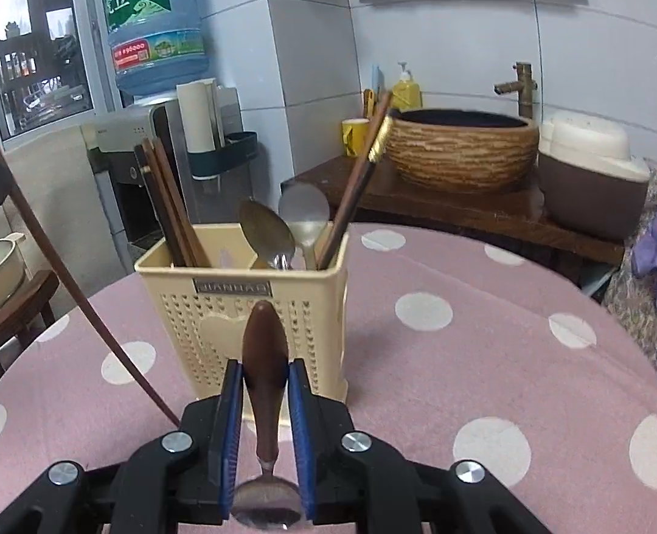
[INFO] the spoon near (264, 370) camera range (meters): 0.117
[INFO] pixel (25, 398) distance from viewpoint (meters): 0.302
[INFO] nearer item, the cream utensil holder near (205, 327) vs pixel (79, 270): cream utensil holder near (205, 327)
